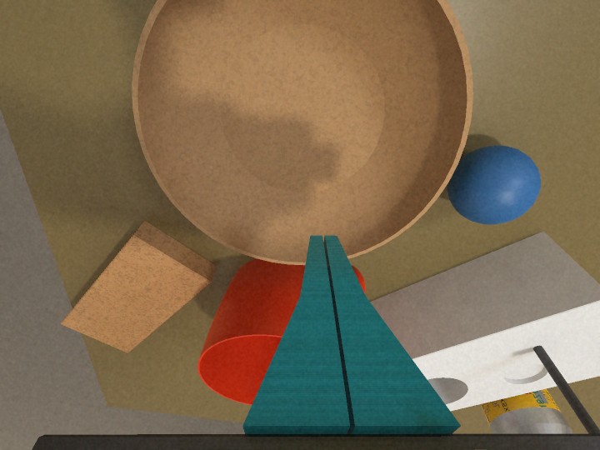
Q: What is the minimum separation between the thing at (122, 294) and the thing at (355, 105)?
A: approx. 5.7 cm
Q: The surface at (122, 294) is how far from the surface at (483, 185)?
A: approx. 25.3 cm
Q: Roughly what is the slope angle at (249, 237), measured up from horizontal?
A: approx. 74°
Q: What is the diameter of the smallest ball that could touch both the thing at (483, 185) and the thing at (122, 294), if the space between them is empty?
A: approx. 16.9 cm
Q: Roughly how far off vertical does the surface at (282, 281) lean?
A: approx. 7°
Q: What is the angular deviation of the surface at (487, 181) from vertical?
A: approx. 41°
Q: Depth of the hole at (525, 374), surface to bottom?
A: approx. 0.4 cm
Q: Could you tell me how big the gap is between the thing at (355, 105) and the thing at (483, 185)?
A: approx. 1.6 cm
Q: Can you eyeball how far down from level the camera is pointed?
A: approx. 54°
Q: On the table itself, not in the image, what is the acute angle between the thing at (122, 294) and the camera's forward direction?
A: approx. 42°
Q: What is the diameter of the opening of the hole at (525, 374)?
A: approx. 2.8 cm
